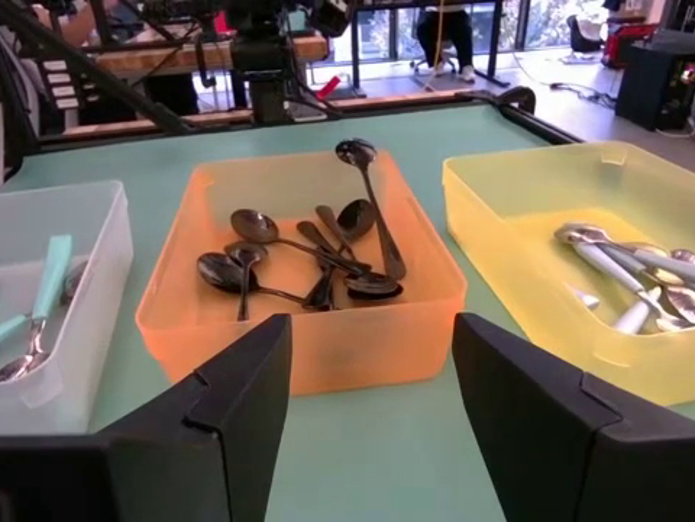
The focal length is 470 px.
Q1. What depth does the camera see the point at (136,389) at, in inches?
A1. 12.2 inches

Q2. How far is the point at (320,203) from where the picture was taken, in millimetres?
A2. 492 millimetres

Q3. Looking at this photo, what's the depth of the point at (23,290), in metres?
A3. 0.409 metres

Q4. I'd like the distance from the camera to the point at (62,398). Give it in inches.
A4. 10.1 inches

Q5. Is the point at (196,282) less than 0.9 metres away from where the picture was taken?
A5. Yep

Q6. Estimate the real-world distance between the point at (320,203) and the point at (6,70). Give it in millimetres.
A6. 548 millimetres

